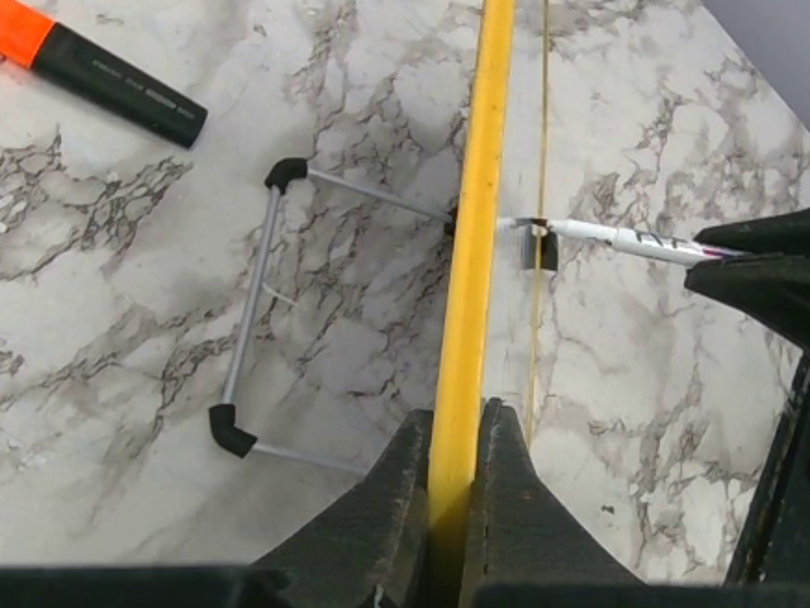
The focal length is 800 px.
(1) Swinging the camera to the left, is the white marker at pixel (649, 245) lost from view later or earlier than the middle of the current shot?
Solution: earlier
(2) Is it wrong to say the white marker at pixel (649, 245) isn't to the right of the orange-capped highlighter at pixel (0, 23)?
Solution: yes
